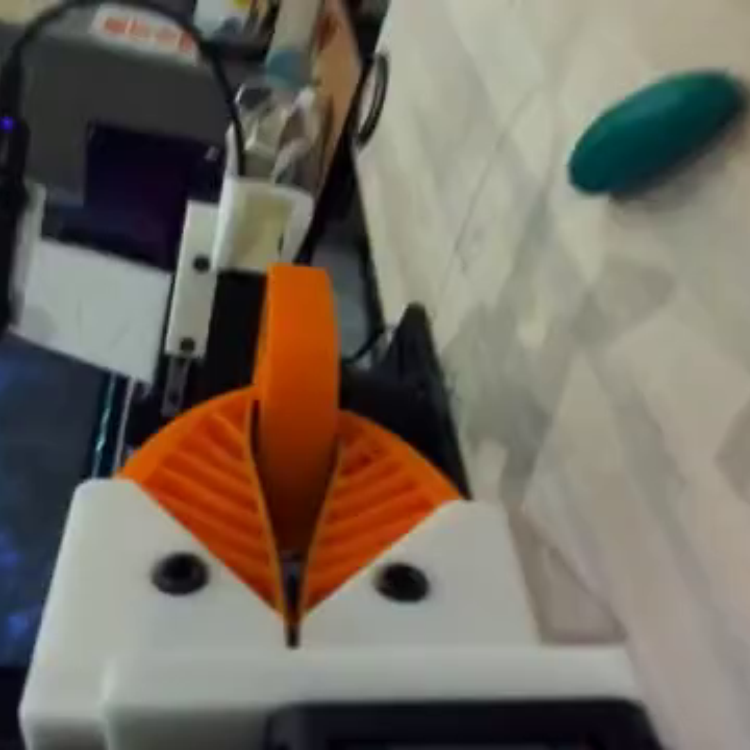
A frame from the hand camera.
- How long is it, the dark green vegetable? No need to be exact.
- 3 inches.
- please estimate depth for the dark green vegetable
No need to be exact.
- 12 inches.
